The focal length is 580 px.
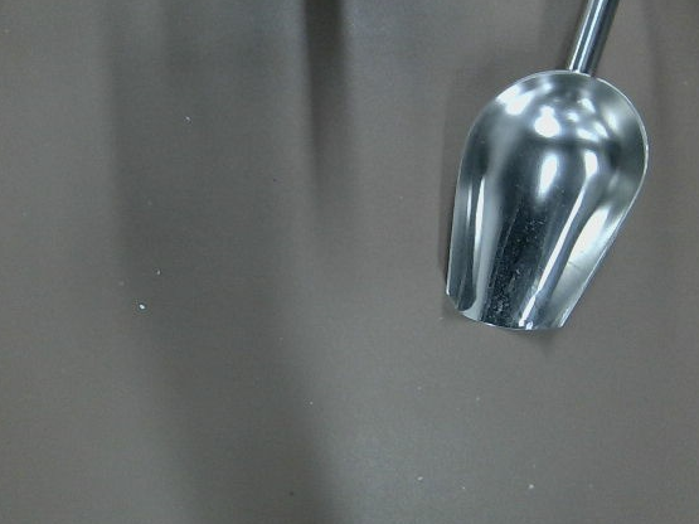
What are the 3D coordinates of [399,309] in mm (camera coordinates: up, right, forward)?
(-28, 30, 350)

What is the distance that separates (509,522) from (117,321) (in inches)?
10.48

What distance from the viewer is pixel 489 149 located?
1.030 ft

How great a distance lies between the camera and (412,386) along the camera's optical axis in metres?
0.352

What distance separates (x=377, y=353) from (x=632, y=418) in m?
0.157

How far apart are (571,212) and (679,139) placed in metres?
0.091

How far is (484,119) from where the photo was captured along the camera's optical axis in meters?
0.313

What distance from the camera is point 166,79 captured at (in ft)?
1.135

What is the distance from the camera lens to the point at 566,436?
13.89 inches

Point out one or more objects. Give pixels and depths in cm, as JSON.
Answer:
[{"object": "metal scoop", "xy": [547, 205], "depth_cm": 31.6}]

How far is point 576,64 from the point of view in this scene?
305 millimetres

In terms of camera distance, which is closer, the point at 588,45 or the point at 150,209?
the point at 588,45

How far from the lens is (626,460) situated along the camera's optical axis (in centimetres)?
35.3

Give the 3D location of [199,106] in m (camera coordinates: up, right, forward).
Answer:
(0.093, -0.090, 0.346)

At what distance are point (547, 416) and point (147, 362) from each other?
0.243 m

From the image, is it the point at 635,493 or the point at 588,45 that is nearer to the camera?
the point at 588,45

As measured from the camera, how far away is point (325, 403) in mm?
353

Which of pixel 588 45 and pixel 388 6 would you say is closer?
pixel 588 45
